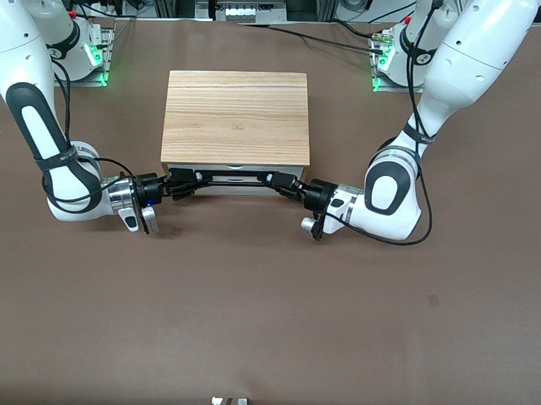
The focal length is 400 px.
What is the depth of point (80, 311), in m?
1.039
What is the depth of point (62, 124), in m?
1.226
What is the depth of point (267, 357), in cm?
100.2
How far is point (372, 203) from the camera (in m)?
0.821
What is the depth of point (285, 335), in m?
1.019
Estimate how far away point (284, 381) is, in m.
0.987
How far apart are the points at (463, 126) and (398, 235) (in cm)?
59.2
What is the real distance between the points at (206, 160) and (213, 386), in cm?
54.5
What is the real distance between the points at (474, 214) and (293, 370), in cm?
66.0
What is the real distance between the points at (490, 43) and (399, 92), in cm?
66.7
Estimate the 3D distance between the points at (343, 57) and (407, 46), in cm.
20.8
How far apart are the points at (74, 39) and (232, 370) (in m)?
1.022
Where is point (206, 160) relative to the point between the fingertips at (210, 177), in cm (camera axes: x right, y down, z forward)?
-0.5, -3.7, -3.3
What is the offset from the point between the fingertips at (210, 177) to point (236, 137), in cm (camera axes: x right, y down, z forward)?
6.3, -9.4, -1.7
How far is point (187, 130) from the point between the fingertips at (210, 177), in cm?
12.3
